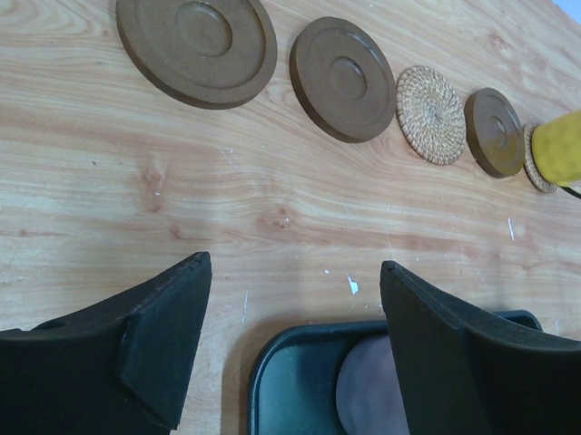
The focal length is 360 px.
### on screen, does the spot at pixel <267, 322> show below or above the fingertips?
below

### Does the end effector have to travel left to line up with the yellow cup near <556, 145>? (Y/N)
N

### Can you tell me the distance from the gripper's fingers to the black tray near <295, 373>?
about 5.1 in

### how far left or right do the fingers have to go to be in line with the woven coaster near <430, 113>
right 5.3 in

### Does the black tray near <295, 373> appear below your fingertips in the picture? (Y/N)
Y

